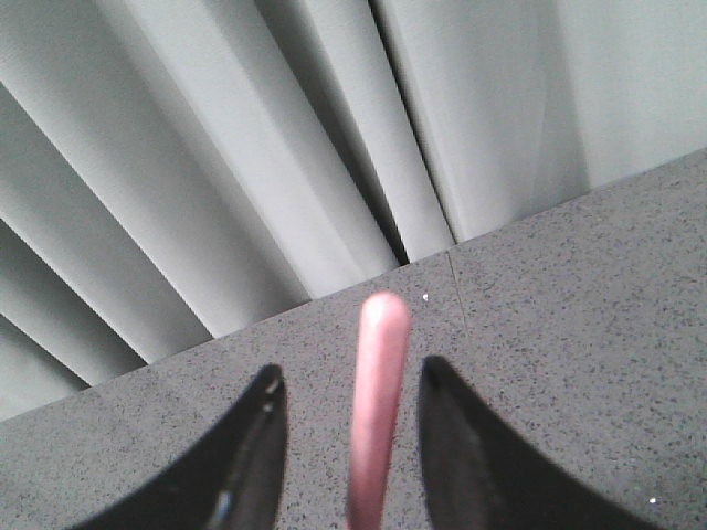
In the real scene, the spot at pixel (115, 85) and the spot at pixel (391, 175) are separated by 212 millimeters, point to point.
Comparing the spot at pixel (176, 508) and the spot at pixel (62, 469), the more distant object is the spot at pixel (62, 469).
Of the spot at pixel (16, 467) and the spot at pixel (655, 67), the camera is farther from the spot at pixel (16, 467).
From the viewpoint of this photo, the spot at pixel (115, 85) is 399 millimeters away.
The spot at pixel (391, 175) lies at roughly 410 millimeters from the camera.
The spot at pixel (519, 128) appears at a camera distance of 410 millimeters.
